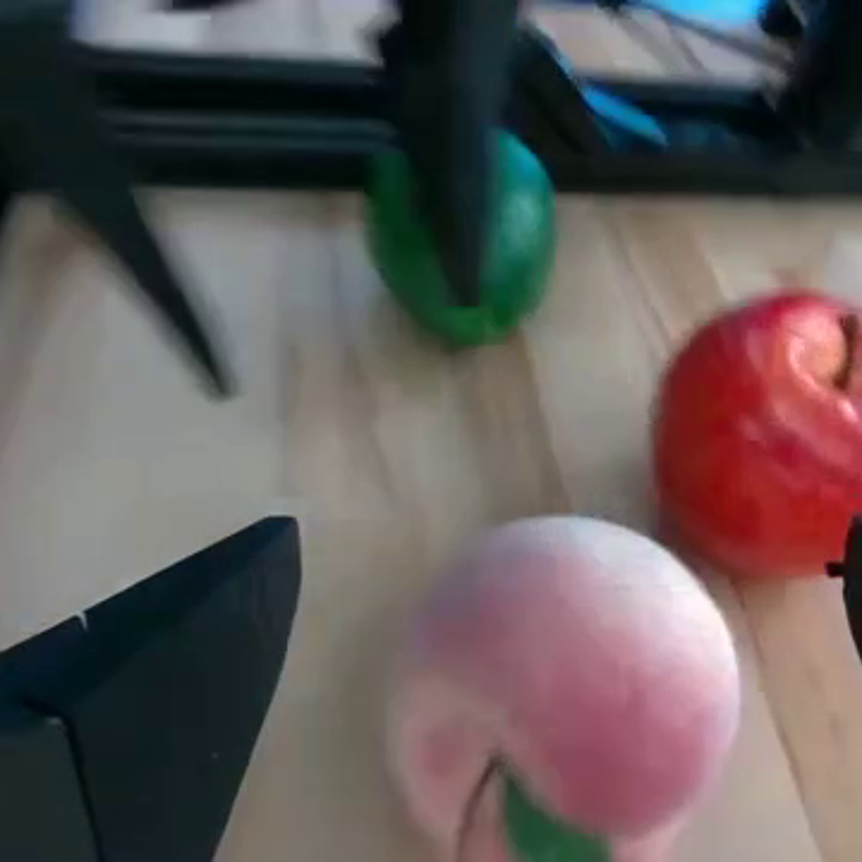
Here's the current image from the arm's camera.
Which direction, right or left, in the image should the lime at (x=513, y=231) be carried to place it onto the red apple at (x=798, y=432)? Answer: right
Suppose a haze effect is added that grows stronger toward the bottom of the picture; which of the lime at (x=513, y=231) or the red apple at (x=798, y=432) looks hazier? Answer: the red apple
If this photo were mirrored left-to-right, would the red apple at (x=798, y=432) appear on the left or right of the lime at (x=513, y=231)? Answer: left
